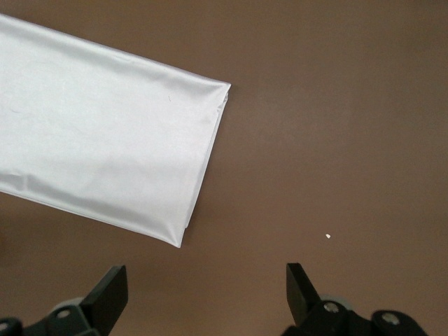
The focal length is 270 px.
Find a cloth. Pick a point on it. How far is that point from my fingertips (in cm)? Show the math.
Where the fingertips would meet: at (207, 267), depth ≈ 16.4 cm
Cloth: at (98, 161), depth ≈ 55.8 cm
Forward = object depth - fingertip depth = 55.8 - 16.4 = 39.4 cm
Right of the fingertips ≈ -25.3 cm
Down from the fingertips ≈ -7.6 cm
Total distance = √(forward² + right² + down²) = √(39.4² + (-25.3)² + (-7.6)²) = 47.4 cm
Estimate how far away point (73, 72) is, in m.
0.544
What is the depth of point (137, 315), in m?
0.591
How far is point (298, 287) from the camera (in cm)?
12.3
